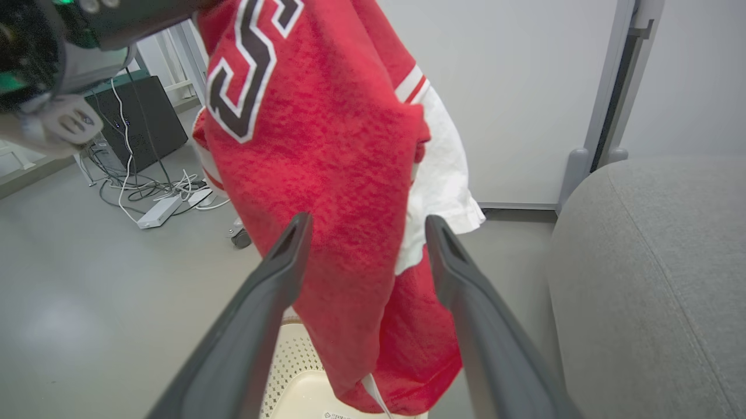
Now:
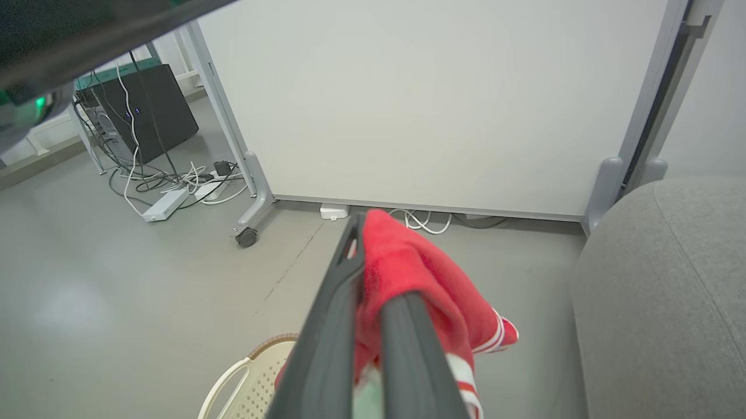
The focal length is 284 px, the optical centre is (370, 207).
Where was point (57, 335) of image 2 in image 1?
[56, 339]
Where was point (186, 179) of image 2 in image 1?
[179, 187]
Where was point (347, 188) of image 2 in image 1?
hidden
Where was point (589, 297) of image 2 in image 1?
[559, 268]
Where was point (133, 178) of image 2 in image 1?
[125, 188]
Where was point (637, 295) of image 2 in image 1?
[594, 256]
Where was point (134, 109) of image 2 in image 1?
[126, 120]
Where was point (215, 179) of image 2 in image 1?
[208, 186]
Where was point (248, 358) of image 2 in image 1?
hidden
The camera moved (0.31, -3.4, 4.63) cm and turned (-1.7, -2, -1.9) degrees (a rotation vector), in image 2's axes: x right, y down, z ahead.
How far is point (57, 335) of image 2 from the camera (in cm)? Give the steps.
Same point in image 1: (56, 339)
Lens distortion: too large to triangulate
Estimated depth ≈ 71.5 cm
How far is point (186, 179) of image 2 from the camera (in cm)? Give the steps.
Same point in image 1: (179, 187)
Lens distortion: small
Without the rotation = (179, 187) rotated by (1.7, 2, 1.9) degrees = (193, 173)
Shift in x = 193 − 186 = 7 px, too small to triangulate
Estimated depth ≈ 134.5 cm
